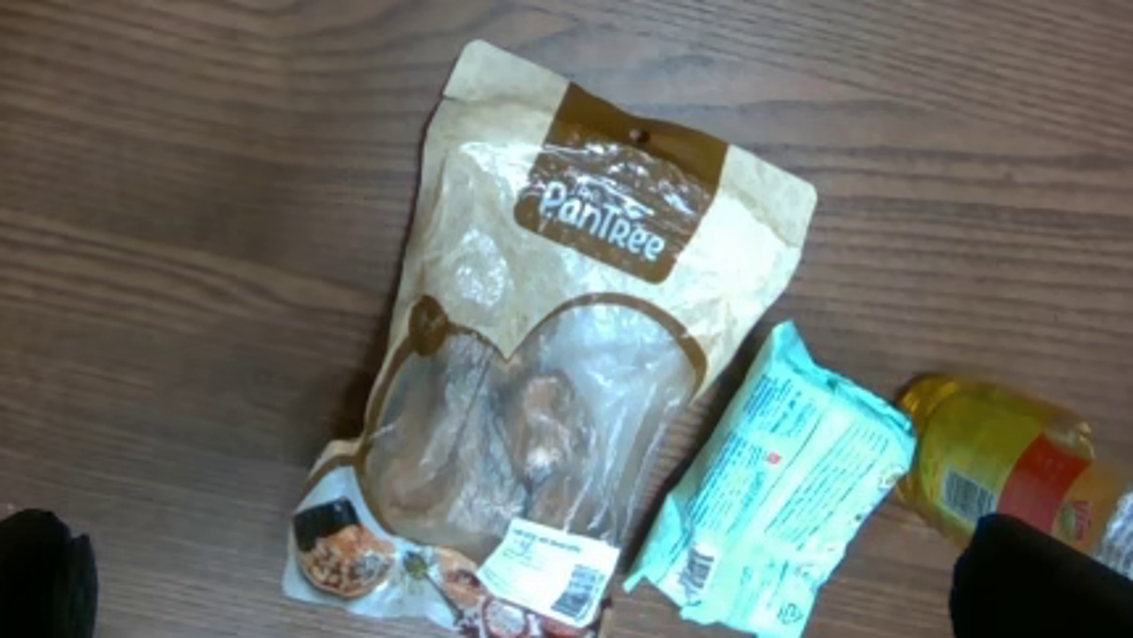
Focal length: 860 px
| the brown snack pouch at <609, 230> observed depth (millimeters) | 332 |
| true distance the teal packet at <802, 460> to the brown snack pouch at <609, 230> (millimeters) | 118 |
| width of the teal packet at <802, 460> in scene (millimeters) | 71 |
| length estimate for the teal packet at <802, 460> (millimeters) | 115 |
